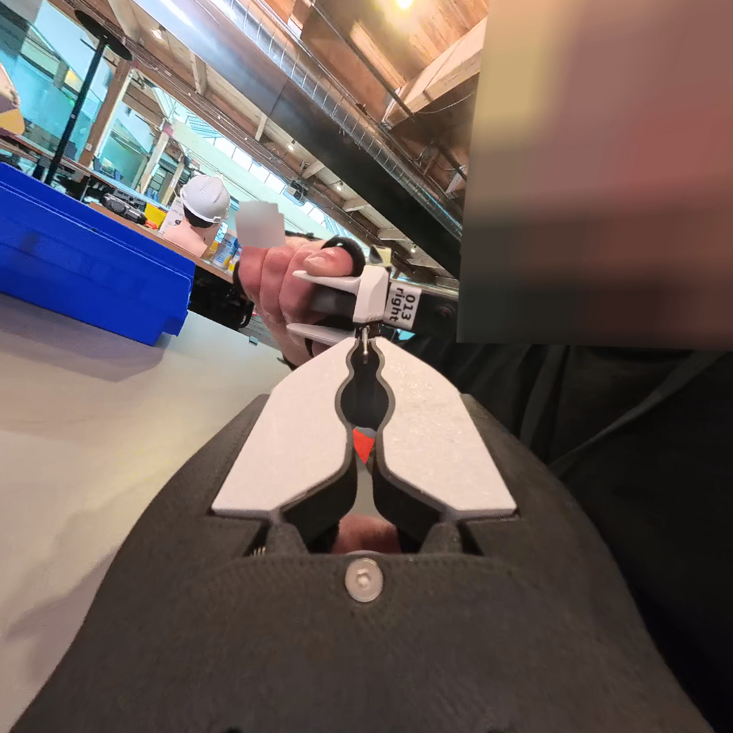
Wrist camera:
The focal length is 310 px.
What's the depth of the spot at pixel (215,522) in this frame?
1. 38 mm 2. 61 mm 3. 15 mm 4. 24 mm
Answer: 2
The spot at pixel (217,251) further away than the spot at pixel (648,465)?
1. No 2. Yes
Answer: 2
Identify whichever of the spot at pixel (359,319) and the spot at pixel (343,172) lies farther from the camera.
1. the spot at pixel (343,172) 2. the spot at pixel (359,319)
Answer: 1
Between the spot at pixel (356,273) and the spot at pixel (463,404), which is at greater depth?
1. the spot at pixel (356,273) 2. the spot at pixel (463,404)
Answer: 1
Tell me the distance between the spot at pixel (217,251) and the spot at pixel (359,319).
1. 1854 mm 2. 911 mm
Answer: 1
